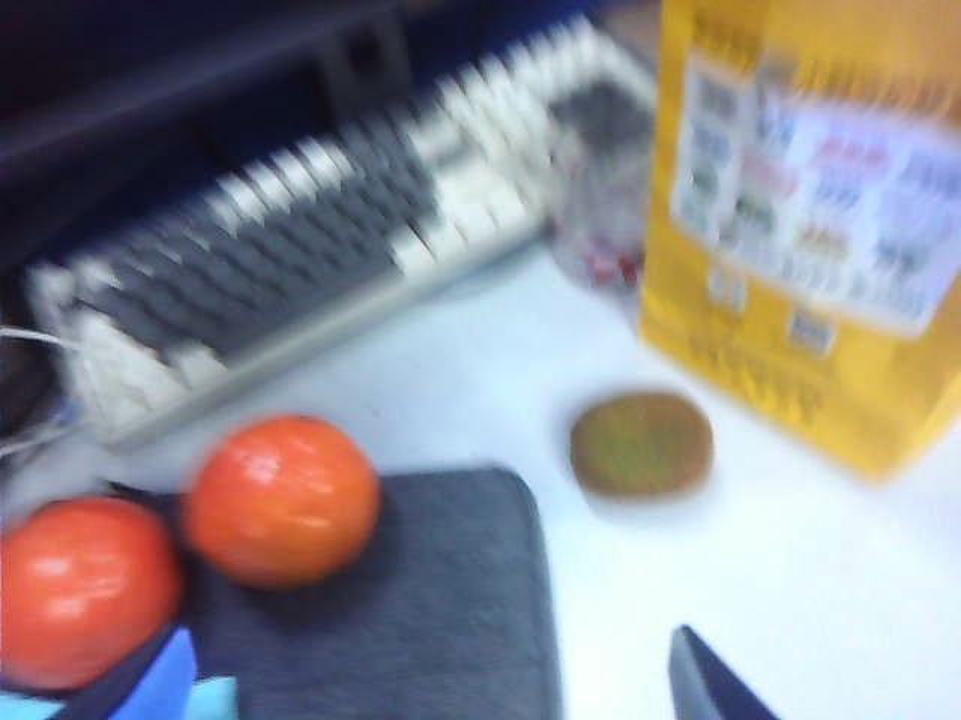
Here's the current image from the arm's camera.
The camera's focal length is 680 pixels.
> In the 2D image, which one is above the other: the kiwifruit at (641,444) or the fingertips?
the kiwifruit at (641,444)
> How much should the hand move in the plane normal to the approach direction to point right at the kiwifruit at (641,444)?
right 3.1 inches, then down 4.4 inches
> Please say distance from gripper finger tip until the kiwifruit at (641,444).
9.5 inches
